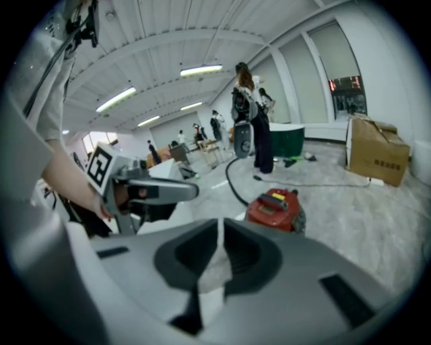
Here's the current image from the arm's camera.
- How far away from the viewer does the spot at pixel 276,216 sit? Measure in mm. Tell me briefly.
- The spot at pixel 276,216 has a depth from the camera of 352mm.
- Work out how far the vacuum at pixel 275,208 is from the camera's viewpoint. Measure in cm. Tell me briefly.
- The camera sees the vacuum at pixel 275,208 at a depth of 38.6cm.
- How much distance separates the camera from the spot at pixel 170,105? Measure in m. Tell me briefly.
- The spot at pixel 170,105 has a depth from the camera of 4.422m.
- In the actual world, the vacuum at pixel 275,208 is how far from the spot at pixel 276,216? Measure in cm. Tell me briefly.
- The distance of the vacuum at pixel 275,208 from the spot at pixel 276,216 is about 4.1cm.
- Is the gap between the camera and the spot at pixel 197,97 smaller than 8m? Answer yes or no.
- Yes.
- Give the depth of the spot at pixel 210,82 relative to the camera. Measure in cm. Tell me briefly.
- Along the camera's viewing axis, the spot at pixel 210,82 is 365.1cm out.
